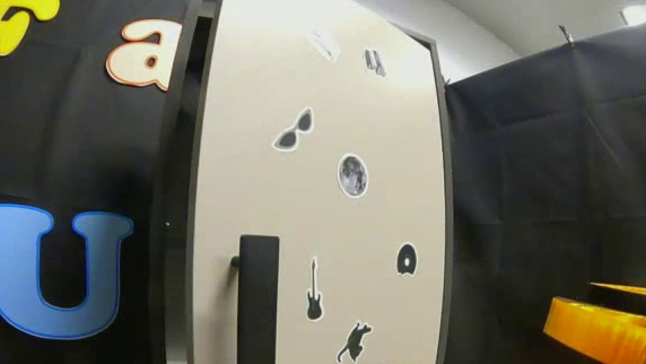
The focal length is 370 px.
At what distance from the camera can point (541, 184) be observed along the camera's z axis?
1.114 m

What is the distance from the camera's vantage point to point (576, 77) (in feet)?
3.500

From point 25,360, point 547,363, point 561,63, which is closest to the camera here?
point 25,360

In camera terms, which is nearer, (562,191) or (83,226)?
(83,226)

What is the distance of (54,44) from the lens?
0.613 m

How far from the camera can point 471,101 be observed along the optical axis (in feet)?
4.560

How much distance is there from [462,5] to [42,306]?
256.6 centimetres

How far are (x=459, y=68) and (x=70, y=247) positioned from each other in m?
1.879

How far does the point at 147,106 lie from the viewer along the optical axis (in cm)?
74.7

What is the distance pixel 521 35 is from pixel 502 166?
1678 mm

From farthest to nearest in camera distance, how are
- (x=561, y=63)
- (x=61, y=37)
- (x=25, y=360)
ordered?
1. (x=561, y=63)
2. (x=61, y=37)
3. (x=25, y=360)

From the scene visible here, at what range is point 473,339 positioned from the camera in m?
1.129

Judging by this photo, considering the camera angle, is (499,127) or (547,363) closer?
(547,363)

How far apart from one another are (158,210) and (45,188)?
0.477m

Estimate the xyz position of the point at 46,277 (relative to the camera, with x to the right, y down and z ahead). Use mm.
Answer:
(-539, 206, 534)

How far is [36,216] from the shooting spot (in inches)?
21.58

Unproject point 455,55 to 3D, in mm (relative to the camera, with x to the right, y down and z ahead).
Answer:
(724, -775, 1760)

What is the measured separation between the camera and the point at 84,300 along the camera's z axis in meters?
0.573

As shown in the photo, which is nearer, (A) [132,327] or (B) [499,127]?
(A) [132,327]

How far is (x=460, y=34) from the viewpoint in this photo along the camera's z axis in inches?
74.67

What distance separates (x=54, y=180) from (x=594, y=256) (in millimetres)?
1498

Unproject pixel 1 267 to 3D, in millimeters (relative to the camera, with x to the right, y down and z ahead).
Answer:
(-620, 178, 476)

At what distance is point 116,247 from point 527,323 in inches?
49.52
